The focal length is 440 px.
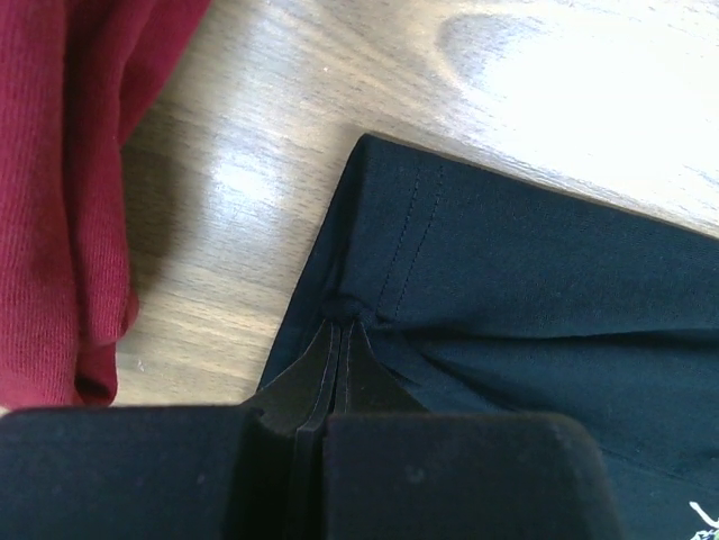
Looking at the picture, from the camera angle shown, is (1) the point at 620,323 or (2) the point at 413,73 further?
(1) the point at 620,323

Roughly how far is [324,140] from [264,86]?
0.021 meters

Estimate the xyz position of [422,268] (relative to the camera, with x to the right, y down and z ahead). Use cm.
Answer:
(2.0, -0.2, 14.4)

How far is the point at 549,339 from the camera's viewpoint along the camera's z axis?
15.9cm

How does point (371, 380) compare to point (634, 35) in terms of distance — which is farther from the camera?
point (634, 35)

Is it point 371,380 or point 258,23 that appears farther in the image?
point 258,23

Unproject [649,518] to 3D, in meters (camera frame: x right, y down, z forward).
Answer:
(0.141, 0.119, 0.213)

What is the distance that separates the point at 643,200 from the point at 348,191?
0.093 m

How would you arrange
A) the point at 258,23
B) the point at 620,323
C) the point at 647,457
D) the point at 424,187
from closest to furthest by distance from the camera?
the point at 258,23 → the point at 424,187 → the point at 620,323 → the point at 647,457

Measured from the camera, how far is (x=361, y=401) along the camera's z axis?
0.267 ft

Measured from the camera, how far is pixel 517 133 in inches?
4.99

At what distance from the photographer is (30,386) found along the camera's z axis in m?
0.105

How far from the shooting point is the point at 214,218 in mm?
138

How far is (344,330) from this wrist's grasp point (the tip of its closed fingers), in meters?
0.015

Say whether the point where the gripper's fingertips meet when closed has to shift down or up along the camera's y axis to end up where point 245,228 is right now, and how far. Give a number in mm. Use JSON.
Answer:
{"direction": "up", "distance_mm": 33}

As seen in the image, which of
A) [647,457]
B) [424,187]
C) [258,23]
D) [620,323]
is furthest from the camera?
[647,457]

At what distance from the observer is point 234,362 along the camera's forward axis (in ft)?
0.541

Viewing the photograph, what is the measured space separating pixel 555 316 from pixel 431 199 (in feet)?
0.203

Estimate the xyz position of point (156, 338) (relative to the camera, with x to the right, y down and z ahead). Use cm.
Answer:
(-7.5, 2.3, 15.9)

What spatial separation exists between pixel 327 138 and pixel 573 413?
14.3 centimetres

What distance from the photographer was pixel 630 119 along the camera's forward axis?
12.5cm

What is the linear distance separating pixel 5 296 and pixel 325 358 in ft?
0.215

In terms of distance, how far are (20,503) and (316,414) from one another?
0.047m

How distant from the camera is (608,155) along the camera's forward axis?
13.0 cm

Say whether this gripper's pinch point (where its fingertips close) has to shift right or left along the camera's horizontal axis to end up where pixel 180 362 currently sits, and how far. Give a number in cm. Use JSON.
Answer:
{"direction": "left", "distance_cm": 6.2}

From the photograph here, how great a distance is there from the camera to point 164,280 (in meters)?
0.148

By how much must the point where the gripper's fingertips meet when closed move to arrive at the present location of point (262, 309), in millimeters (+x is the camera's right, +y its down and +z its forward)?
(-29, -7, 5)
